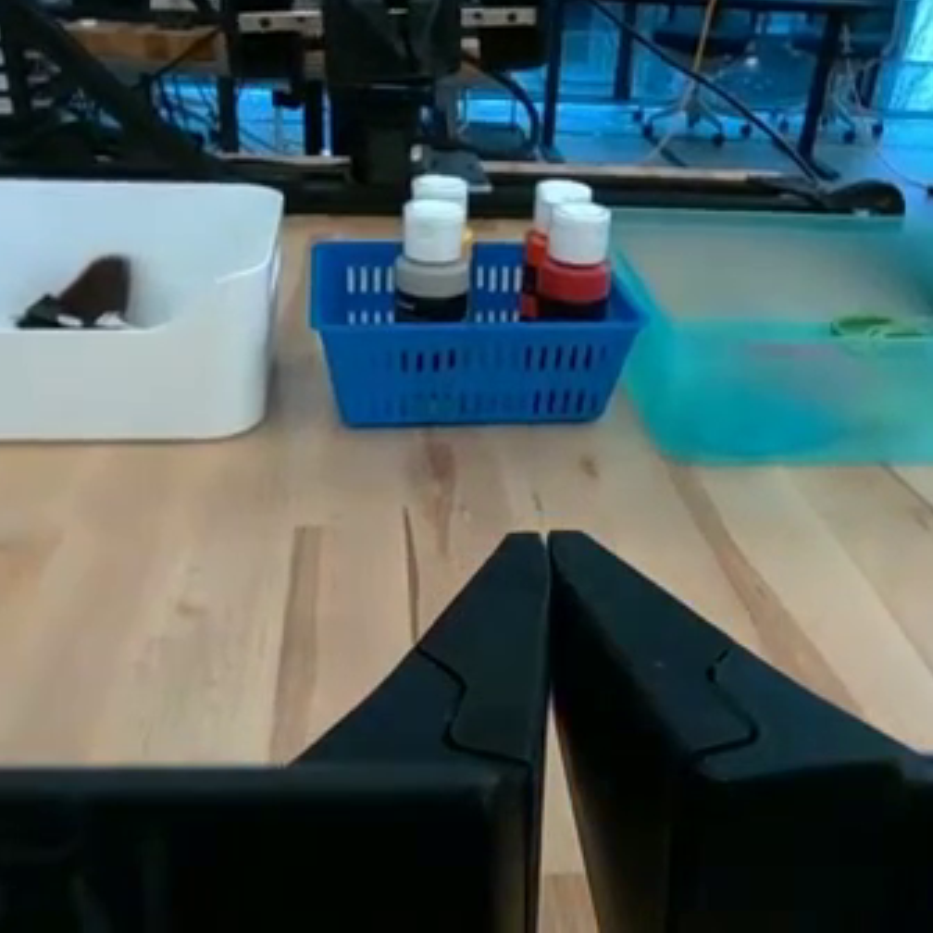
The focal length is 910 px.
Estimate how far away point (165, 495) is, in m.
0.372
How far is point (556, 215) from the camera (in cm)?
40.4
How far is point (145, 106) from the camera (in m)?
0.665
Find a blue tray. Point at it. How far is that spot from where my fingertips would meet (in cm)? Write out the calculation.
Where the fingertips would meet: at (566, 583), depth ≈ 10.9 cm
Blue tray: at (492, 367), depth ≈ 41.2 cm
Forward = object depth − fingertip depth = 41.2 − 10.9 = 30.3 cm
Right of the fingertips ≈ -0.4 cm
Down from the fingertips ≈ -4.6 cm
Total distance = √(forward² + right² + down²) = √(30.3² + (-0.4)² + (-4.6)²) = 30.6 cm
